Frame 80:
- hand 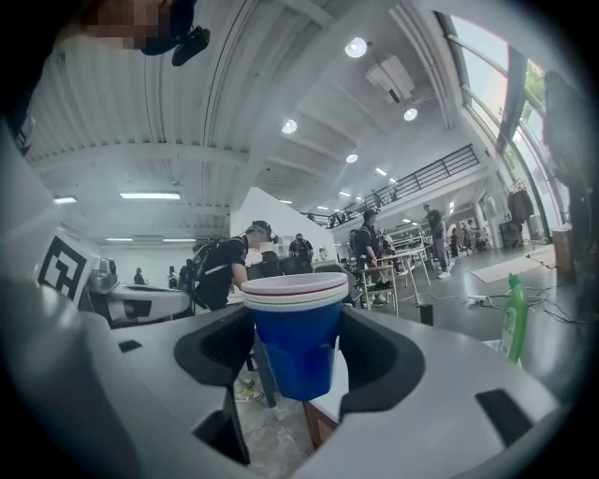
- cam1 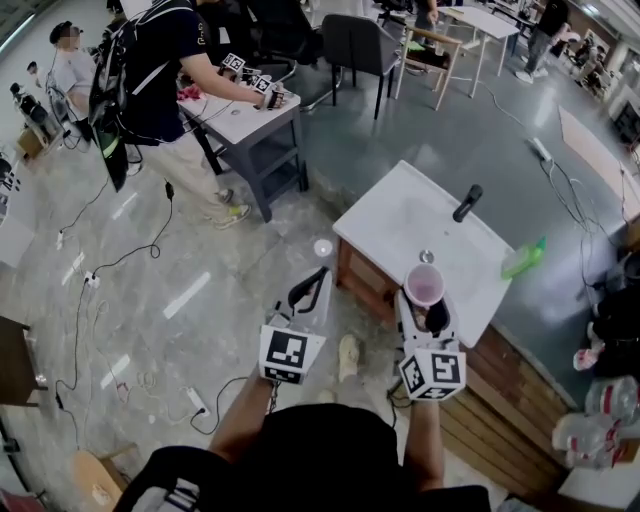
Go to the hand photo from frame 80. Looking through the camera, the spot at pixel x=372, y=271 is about one hundred forty-nine centimetres away.
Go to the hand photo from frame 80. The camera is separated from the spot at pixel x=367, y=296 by one hundred fifty-four centimetres.
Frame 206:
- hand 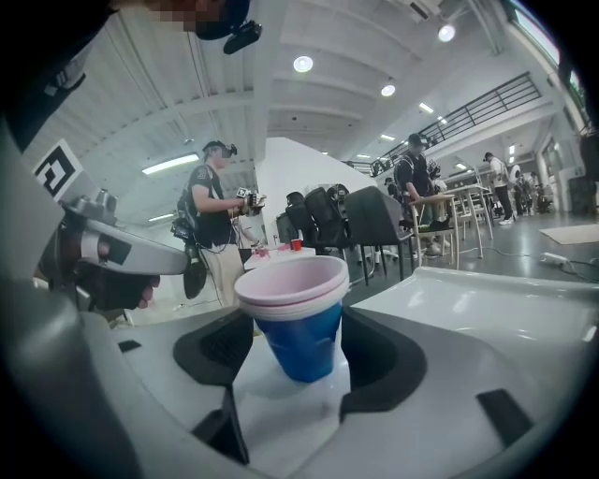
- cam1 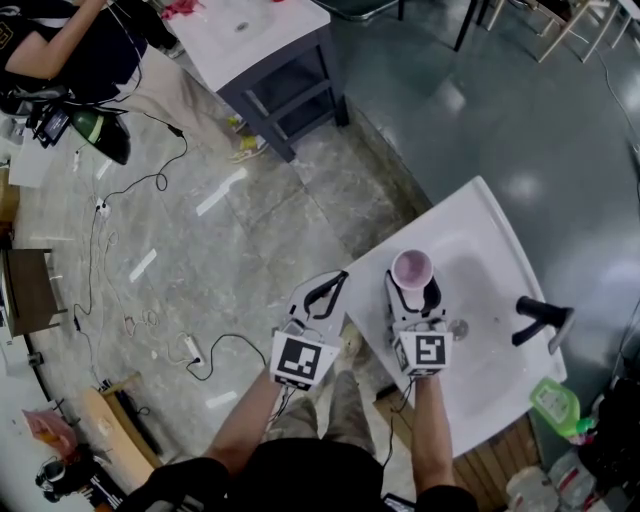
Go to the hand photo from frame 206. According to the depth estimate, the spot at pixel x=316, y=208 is one hundred forty-four centimetres from the camera.
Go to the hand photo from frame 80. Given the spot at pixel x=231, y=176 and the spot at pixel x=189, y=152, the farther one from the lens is the spot at pixel x=231, y=176.
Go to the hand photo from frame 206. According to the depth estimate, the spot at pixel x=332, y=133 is six hundred seven centimetres from the camera.
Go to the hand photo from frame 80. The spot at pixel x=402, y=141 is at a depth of four hundred sixteen centimetres.
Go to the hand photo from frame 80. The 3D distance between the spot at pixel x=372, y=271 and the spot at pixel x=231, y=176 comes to two hundred seventy-three centimetres.
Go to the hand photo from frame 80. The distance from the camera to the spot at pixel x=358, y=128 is four hundred sixty-three centimetres.
